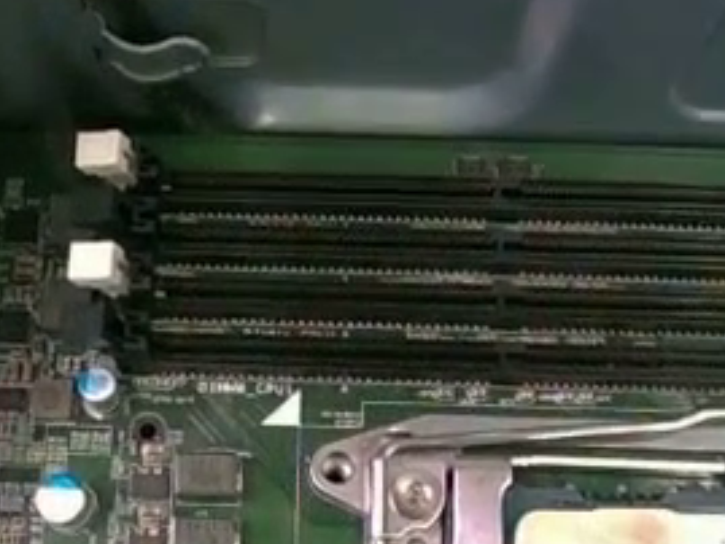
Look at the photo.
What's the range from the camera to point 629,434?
Roughly 7.2 inches.
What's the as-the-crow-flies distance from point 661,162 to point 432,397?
Roughly 2.4 inches.
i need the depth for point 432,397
Roughly 7.2 inches.
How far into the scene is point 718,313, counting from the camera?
Roughly 7.5 inches.
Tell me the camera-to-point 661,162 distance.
Roughly 7.9 inches.
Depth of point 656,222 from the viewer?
Roughly 7.8 inches.
